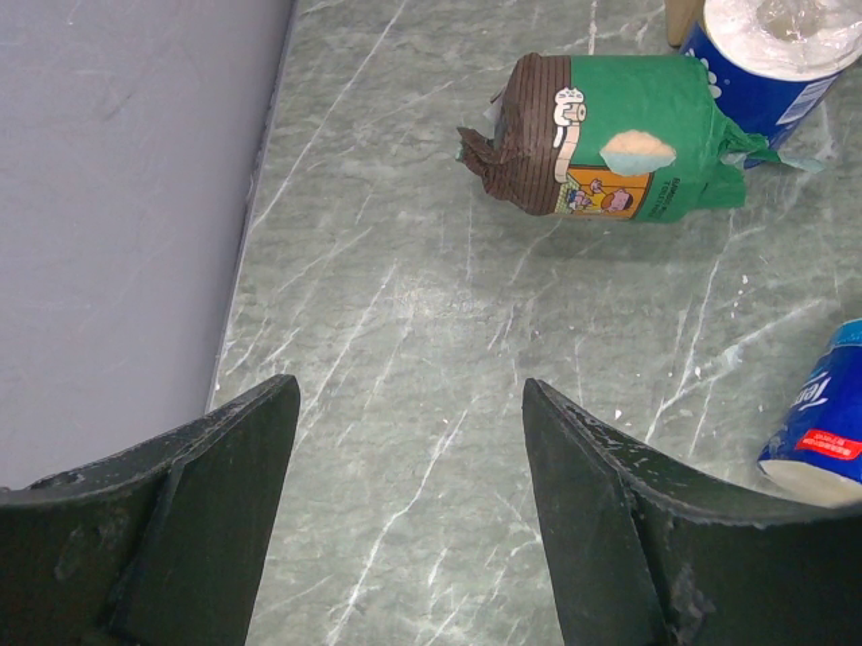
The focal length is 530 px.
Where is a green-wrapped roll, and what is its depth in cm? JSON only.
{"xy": [620, 155], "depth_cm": 33.8}
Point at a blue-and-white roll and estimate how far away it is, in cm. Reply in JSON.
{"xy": [775, 54], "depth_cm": 33.2}
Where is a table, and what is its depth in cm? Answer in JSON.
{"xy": [404, 242], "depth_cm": 43.6}
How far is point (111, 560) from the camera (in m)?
0.07
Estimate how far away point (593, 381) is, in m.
0.39
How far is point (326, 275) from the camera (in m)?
0.44
